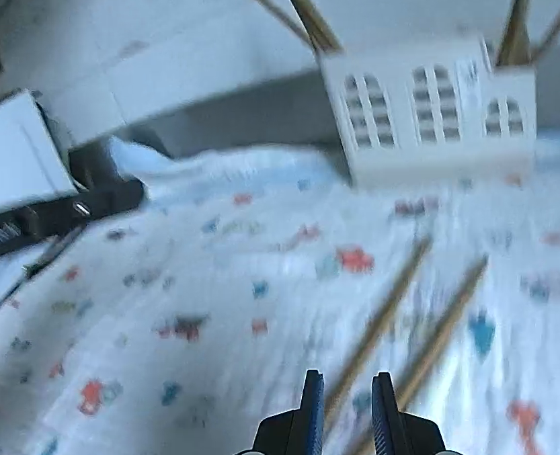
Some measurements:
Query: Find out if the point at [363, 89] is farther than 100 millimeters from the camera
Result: yes
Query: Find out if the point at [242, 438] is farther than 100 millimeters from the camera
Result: yes
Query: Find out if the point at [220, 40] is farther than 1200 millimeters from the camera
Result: no
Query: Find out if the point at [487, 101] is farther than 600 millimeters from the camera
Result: no
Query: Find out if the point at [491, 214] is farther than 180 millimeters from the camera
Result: yes
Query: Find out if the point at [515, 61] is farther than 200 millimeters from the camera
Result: yes
